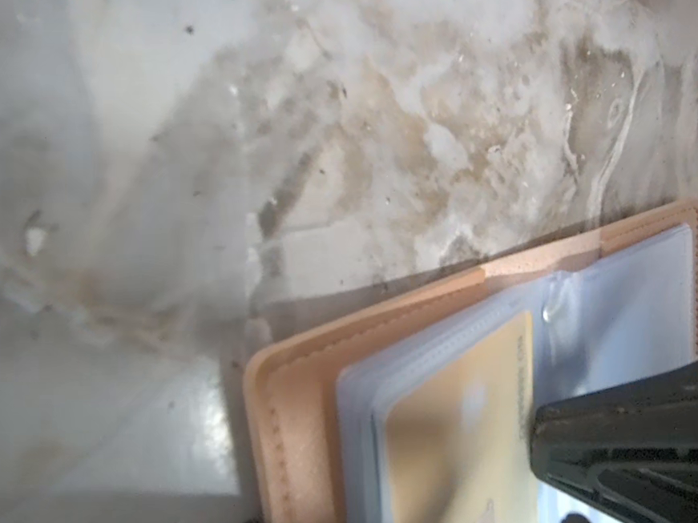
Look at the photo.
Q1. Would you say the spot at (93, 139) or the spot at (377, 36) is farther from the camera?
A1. the spot at (377, 36)

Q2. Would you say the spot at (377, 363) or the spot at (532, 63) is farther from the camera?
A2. the spot at (532, 63)

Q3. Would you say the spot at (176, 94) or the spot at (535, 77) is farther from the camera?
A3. the spot at (535, 77)

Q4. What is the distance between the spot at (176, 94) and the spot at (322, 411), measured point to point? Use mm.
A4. approximately 55 millimeters

